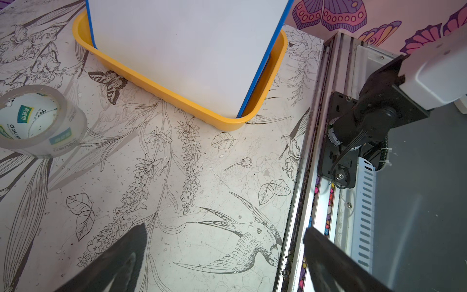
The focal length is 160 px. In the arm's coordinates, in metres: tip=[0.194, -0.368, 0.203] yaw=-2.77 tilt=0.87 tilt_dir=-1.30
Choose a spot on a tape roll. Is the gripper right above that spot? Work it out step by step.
Tape roll: pixel (42, 123)
Spot straight below the gripper: (212, 222)
Error right in the image ≈ -0.304 m
Error up in the image ≈ 0.153 m
Image right, in the arm's axes = (cos(yaw), sin(yaw)) = (cos(-2.77), sin(-2.77)) = (-0.932, -0.363)
Image up, in the arm's axes = (-sin(yaw), cos(yaw)) = (0.363, -0.932)
Move = error right × image right + error up × image up = -0.304 × (-0.932, -0.363) + 0.153 × (0.363, -0.932) = (0.339, -0.032) m
Target = tip + move = (0.194, -0.368) + (0.339, -0.032) = (0.533, -0.400) m
Length of the move = √(0.339² + (-0.032)²) = 0.341 m
Lined up (within 0.02 m)? 0.341 ≥ 0.02, so no
